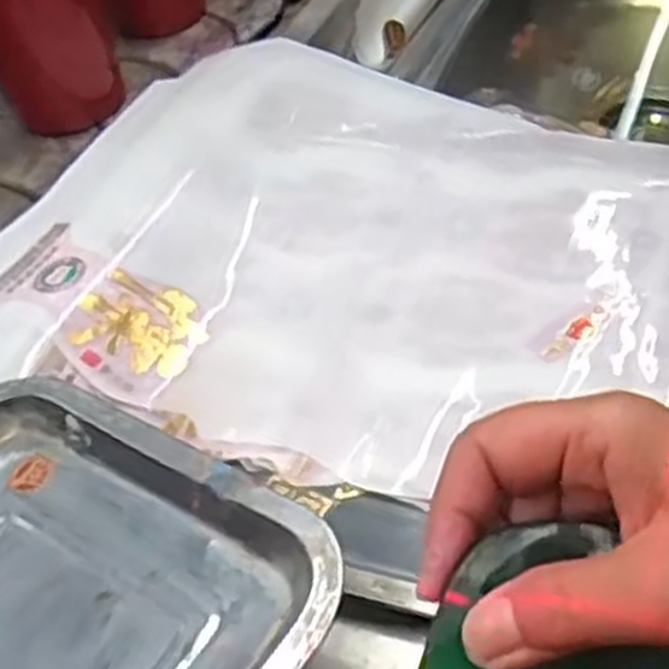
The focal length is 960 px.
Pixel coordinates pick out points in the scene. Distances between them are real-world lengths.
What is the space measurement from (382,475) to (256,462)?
6.5 cm

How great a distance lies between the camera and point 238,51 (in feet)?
2.34

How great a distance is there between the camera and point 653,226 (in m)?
0.53

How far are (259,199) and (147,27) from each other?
0.24 m

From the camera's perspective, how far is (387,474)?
46.5 centimetres

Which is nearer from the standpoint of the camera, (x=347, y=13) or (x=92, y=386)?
(x=92, y=386)

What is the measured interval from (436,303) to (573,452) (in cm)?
28.4

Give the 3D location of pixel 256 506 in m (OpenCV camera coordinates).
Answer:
(-0.028, 0.065, 0.389)

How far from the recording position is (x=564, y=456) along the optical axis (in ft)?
0.86

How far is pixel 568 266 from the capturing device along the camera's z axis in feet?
1.75

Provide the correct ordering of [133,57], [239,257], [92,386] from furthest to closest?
1. [133,57]
2. [239,257]
3. [92,386]

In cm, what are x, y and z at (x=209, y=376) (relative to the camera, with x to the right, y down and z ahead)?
(-6.4, 2.1, 53.6)

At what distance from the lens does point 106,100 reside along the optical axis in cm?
69.5

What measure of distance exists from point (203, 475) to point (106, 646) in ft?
0.22

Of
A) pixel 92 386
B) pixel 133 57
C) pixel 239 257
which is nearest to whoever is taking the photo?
pixel 92 386

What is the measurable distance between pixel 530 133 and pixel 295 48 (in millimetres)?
190

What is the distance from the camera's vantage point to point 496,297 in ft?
1.75

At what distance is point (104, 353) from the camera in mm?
534

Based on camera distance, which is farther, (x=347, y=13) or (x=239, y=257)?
(x=347, y=13)

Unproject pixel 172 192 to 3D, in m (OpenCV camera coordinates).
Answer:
(-0.095, -0.087, 0.597)

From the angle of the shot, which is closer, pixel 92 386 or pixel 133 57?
pixel 92 386

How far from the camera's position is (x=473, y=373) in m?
0.50
